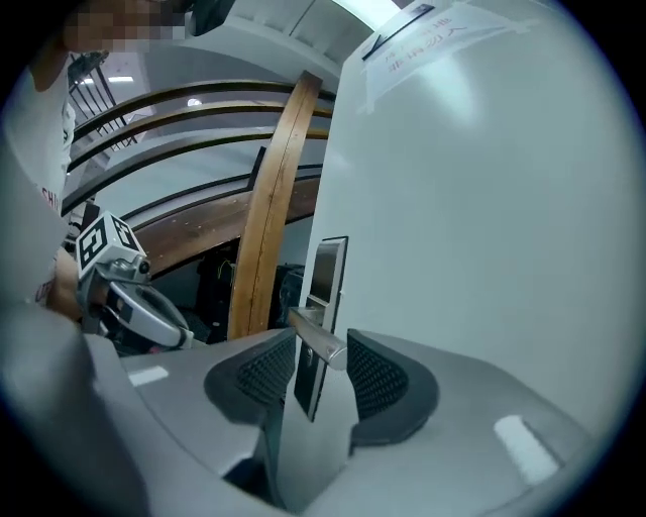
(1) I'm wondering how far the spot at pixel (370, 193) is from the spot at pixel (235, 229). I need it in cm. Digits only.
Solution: 65
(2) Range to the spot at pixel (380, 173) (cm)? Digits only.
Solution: 19
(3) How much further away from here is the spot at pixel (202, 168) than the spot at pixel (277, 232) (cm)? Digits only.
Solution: 94
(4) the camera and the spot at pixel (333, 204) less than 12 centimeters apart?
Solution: No
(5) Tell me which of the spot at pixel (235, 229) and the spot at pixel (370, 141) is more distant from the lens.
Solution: spot at pixel (235, 229)
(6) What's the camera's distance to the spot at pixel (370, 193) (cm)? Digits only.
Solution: 20
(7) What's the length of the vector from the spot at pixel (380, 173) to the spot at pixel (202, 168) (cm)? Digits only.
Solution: 239
